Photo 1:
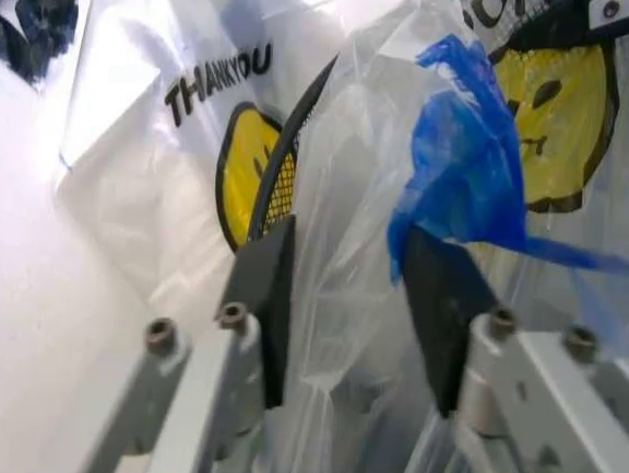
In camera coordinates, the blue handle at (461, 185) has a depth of 13.1 cm.
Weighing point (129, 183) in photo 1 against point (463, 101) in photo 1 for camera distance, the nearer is point (463, 101) in photo 1.
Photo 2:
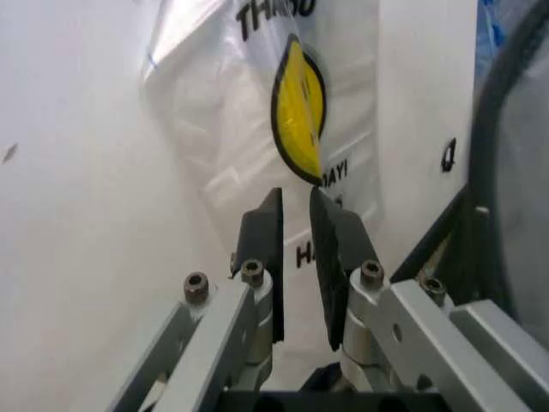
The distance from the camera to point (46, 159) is 21.8 cm.
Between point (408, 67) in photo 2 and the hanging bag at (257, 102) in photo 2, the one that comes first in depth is the hanging bag at (257, 102) in photo 2.
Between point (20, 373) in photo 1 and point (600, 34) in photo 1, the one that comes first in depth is point (600, 34) in photo 1.
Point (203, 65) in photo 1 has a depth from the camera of 25.5 cm.
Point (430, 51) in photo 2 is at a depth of 49.2 cm.
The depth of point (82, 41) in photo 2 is 21.7 cm.
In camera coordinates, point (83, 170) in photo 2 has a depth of 23.3 cm.
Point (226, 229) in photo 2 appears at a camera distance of 28.9 cm.
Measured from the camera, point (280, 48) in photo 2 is 23.4 cm away.
